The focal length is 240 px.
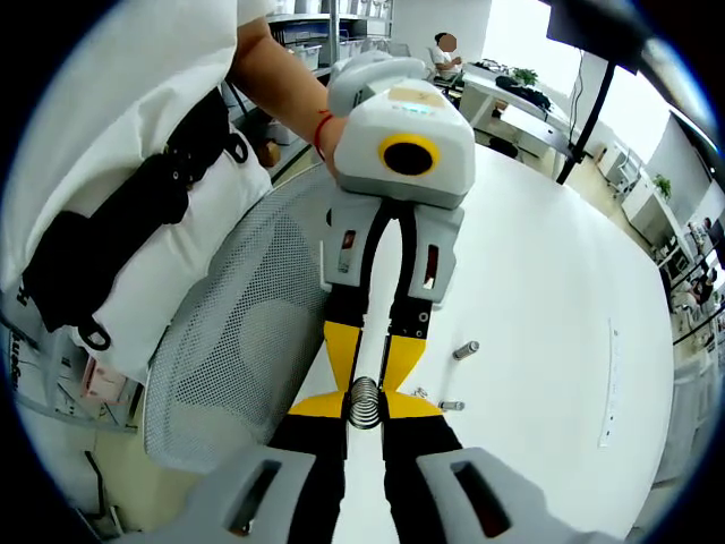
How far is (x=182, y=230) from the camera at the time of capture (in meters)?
0.136

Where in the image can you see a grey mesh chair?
(227,340)

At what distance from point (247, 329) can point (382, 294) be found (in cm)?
19.5

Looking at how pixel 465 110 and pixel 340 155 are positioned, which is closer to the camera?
pixel 340 155

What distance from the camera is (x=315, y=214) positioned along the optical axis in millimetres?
315

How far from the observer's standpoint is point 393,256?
38.4cm

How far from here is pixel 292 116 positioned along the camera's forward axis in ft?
0.628

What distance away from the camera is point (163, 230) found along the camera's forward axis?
0.391ft

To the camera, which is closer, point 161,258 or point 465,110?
point 161,258

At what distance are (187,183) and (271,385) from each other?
26.4cm

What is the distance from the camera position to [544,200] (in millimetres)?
491

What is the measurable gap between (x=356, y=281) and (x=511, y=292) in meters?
0.336

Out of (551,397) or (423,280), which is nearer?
(423,280)

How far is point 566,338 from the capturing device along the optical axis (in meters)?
0.313

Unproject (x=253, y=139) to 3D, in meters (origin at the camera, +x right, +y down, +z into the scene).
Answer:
(-0.805, -1.004, 1.346)

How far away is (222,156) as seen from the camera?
0.166 meters

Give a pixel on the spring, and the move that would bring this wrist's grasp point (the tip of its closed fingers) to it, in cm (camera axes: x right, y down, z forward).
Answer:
[363,400], offset (-0.6, -0.3, -1.7)

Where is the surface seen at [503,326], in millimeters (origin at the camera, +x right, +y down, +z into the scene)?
(215, 72, 327)

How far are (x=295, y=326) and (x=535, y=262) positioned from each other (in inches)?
17.73
